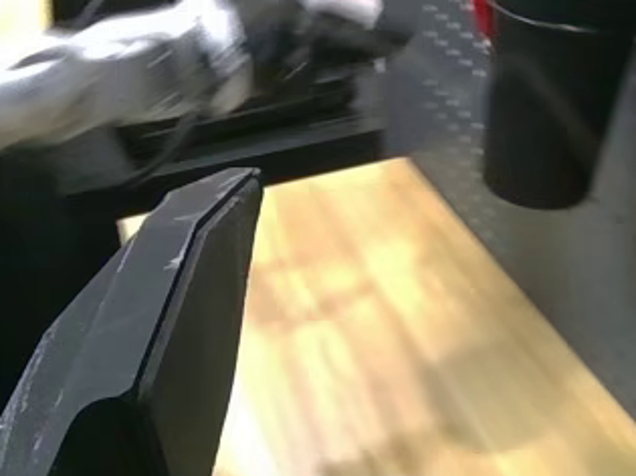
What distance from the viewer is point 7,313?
3.365 feet

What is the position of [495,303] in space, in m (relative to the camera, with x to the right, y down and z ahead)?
(0.145, 0.054, 0.647)

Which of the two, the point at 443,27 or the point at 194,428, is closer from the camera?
the point at 194,428

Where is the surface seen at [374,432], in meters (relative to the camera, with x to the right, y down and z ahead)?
(0.039, 0.130, 0.548)

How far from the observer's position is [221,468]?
1.757ft

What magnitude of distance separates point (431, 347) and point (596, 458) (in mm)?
148

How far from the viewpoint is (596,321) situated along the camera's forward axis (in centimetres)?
55.0

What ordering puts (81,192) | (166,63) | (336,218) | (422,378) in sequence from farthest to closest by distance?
1. (81,192)
2. (336,218)
3. (422,378)
4. (166,63)

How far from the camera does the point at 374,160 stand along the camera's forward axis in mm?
1161

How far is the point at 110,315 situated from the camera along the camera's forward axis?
9.0cm

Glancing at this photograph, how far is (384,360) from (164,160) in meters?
0.56

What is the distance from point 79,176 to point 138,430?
3.286ft

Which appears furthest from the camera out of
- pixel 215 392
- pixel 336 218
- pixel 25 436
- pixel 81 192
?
pixel 81 192

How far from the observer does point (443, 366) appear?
0.59 meters

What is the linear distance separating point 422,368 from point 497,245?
0.14m

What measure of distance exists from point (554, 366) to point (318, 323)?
0.18 metres

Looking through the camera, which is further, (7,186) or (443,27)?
(7,186)

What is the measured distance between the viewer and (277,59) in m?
0.49

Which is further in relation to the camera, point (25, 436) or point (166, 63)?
point (166, 63)

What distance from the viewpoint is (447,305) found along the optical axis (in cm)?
64.9

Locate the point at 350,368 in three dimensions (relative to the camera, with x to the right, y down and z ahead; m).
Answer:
(0.025, 0.095, 0.598)

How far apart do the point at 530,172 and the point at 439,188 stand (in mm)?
389

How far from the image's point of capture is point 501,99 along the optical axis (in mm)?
381
